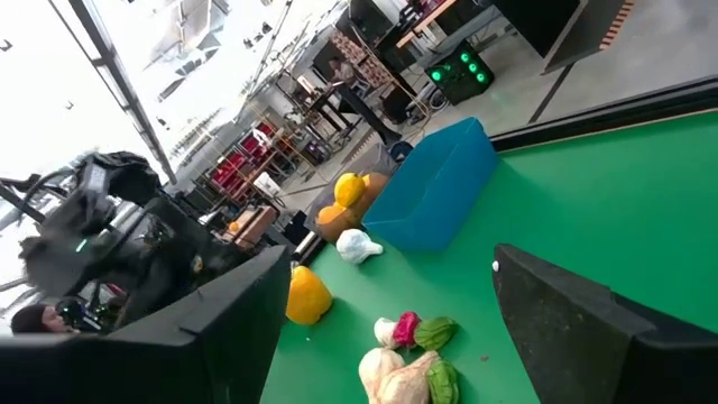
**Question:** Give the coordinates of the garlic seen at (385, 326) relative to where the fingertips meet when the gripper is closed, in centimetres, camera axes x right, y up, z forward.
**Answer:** (1.7, -10.9, 26.1)

